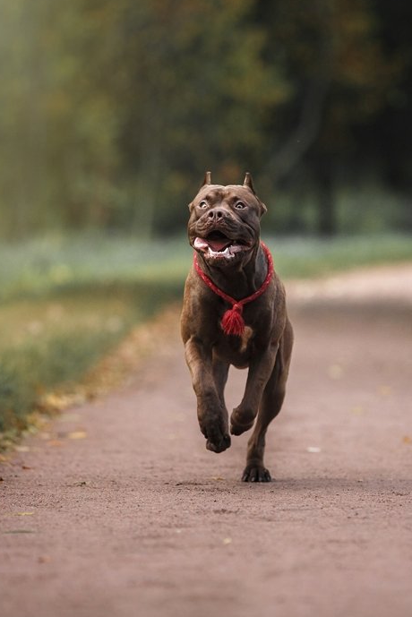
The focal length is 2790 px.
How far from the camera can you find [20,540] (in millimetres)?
12658

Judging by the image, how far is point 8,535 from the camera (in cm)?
1293

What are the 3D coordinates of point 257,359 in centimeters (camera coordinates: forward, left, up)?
(1597, -29, -29)

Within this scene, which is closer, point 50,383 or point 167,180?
point 50,383

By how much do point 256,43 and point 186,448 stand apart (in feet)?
180

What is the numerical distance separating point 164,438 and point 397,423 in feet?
7.81

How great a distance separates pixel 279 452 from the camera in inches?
802

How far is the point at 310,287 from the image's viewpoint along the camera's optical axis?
58.7m

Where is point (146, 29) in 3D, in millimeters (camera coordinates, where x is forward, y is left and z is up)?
(67613, 1442, 6765)

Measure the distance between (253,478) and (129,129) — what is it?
5465 cm

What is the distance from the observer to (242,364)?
16407 millimetres

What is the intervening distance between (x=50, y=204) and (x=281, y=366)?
50.8 metres

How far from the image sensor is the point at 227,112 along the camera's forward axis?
73054mm

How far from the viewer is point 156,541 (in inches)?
491

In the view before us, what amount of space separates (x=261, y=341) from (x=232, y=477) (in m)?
1.76

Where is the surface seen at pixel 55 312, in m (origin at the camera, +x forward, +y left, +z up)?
(40.66, 2.18, -0.07)

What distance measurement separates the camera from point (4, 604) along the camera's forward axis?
10.2 m

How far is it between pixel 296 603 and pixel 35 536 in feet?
9.40

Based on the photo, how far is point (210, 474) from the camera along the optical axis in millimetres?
18018

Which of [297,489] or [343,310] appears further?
[343,310]

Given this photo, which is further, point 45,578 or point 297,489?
point 297,489

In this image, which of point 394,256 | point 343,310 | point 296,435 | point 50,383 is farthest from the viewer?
point 394,256

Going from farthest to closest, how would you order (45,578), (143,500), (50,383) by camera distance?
(50,383) > (143,500) > (45,578)
